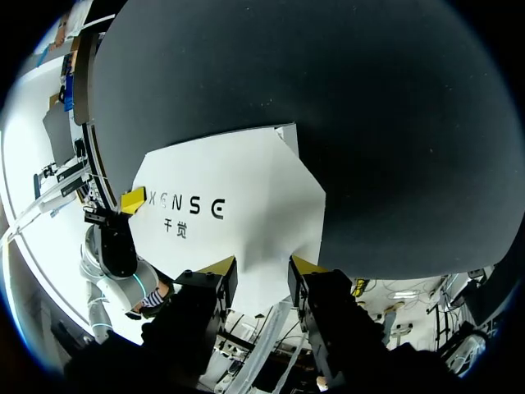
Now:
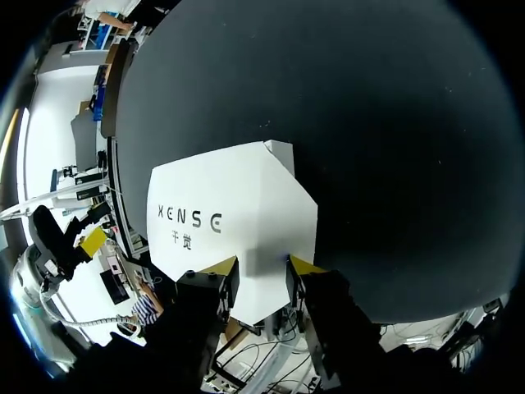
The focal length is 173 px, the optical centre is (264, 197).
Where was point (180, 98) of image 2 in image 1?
[165, 77]
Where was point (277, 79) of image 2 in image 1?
[278, 58]
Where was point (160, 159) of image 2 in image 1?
[149, 144]
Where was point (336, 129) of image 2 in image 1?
[340, 113]
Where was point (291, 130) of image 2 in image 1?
[296, 108]
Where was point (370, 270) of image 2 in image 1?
[367, 236]
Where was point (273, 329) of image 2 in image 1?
hidden
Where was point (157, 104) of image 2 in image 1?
[137, 86]
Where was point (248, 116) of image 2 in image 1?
[247, 95]
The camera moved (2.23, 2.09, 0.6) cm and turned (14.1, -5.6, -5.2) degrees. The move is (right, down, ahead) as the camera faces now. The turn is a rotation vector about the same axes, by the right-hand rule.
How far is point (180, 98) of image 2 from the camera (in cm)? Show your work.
Same point in image 1: (165, 77)
Lens distortion: too large to triangulate
Depth ≈ 21.3 cm
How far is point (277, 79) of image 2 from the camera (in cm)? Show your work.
Same point in image 1: (278, 58)
Lens distortion: too large to triangulate
Depth ≈ 13.3 cm
